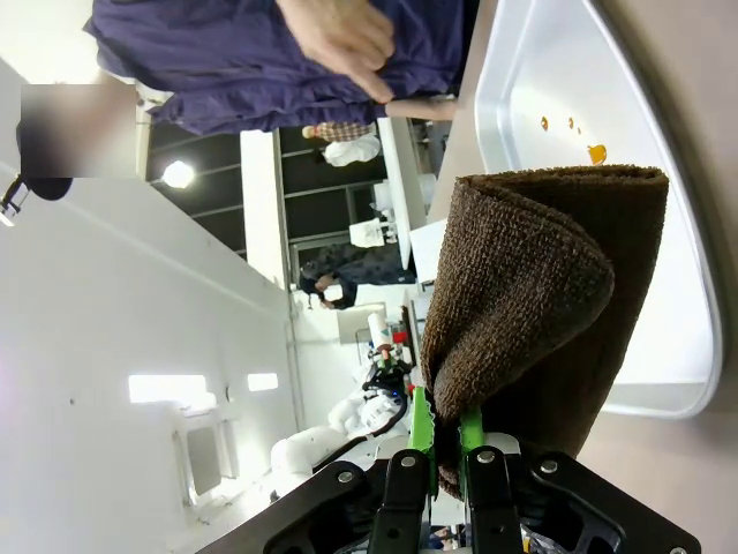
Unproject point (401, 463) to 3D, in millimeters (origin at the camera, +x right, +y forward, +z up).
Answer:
(10, 98, -43)

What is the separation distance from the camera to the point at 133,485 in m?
1.979

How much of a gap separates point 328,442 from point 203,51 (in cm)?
102.6

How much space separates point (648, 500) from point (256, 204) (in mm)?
6618

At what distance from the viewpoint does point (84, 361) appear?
6.094 feet

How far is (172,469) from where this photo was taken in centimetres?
243.2

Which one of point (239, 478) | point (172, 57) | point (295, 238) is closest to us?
point (172, 57)

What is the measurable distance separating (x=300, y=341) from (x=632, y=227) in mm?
6463

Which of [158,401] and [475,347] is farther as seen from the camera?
[158,401]

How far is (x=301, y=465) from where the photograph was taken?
1048 millimetres

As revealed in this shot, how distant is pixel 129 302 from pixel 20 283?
960 millimetres

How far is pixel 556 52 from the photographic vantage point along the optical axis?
0.283 metres

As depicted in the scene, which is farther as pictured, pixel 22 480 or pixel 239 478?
pixel 239 478

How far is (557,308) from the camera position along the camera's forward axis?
0.092 metres

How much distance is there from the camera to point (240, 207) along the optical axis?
6.223 m

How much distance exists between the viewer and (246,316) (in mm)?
4639

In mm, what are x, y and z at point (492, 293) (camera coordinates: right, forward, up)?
(33, 103, -1)

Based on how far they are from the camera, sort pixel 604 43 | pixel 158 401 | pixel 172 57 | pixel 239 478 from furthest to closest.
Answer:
pixel 239 478 → pixel 158 401 → pixel 172 57 → pixel 604 43

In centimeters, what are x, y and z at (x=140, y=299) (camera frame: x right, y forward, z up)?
(-149.0, 255.6, -6.6)

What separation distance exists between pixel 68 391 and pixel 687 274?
7.424 ft

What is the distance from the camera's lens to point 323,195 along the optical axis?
700.1 centimetres

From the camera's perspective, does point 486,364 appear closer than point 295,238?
Yes

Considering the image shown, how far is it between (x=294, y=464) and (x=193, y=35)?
39.16 inches
